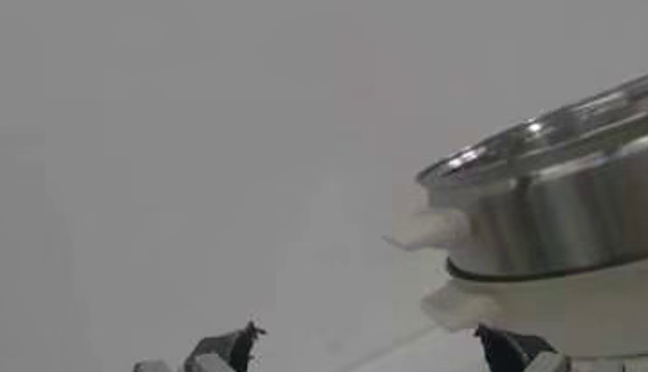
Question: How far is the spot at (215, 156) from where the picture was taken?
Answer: 68.2 cm

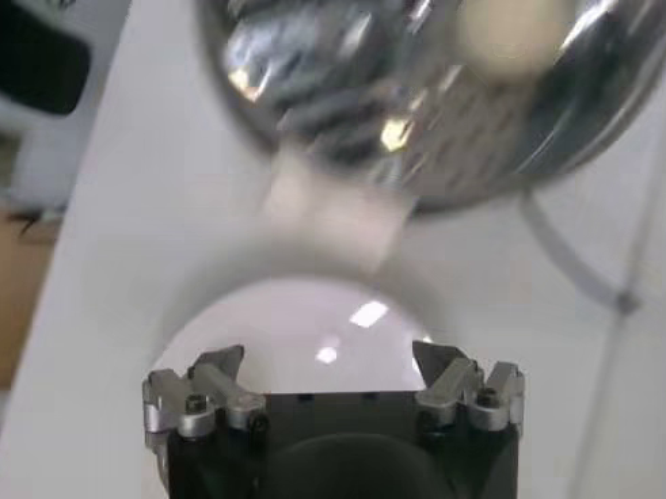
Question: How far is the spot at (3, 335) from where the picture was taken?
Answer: 112.6 cm

